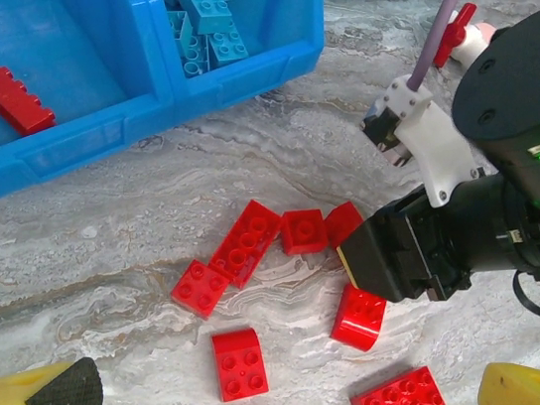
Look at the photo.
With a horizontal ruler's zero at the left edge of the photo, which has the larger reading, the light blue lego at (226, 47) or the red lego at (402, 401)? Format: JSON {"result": "the red lego"}
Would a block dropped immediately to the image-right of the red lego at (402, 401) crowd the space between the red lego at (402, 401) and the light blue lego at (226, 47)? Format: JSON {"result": "no"}
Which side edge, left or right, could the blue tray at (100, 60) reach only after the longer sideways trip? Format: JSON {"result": "right"}
